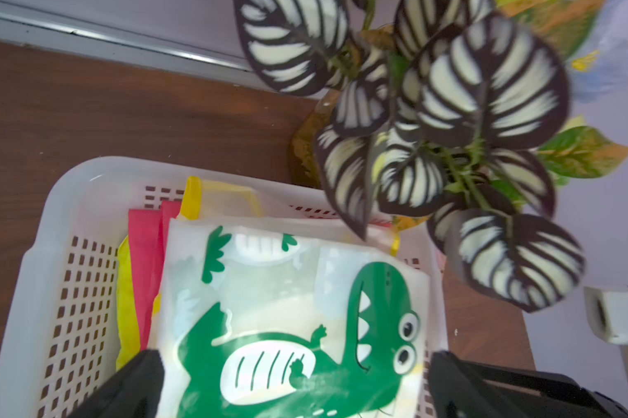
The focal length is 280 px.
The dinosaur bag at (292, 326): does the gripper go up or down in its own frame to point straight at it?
Down
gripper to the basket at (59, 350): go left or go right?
Left
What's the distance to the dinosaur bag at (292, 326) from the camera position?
7.8 inches
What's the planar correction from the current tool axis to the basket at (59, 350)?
Left: 5.7 inches and down: 2.5 inches
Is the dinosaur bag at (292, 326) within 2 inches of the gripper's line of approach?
No
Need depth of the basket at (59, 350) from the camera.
6.6 inches
